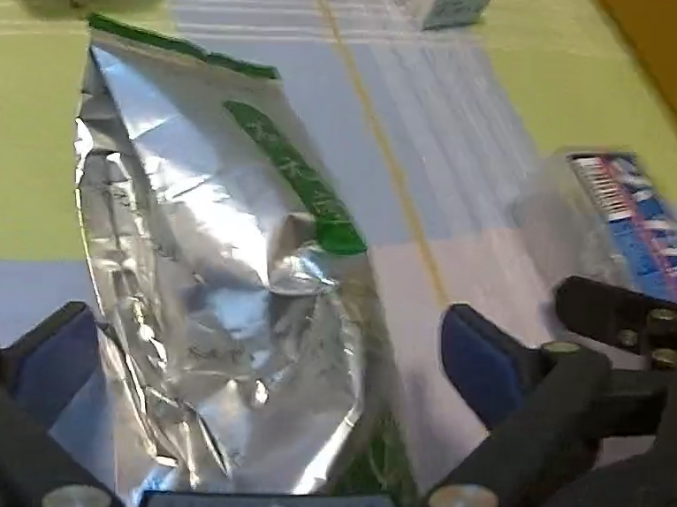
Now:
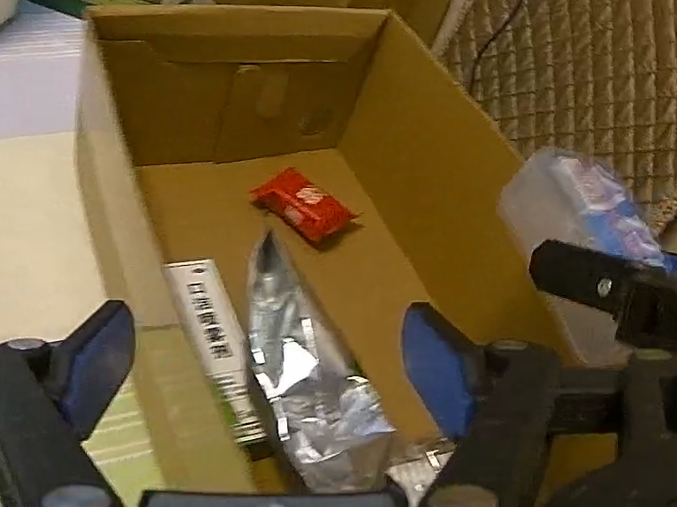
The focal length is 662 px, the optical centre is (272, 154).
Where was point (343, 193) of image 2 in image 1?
out of view
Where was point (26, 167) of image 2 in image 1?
out of view
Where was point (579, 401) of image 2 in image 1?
on the gripper
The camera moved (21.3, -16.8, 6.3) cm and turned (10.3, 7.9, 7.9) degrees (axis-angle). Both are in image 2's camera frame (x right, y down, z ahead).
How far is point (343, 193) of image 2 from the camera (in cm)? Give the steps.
In image 1: out of view, so can't triangulate
Depth by eye ≈ 48.8 cm
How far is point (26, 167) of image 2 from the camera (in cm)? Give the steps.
In image 1: out of view, so can't triangulate
Depth by eye ≈ 43.2 cm
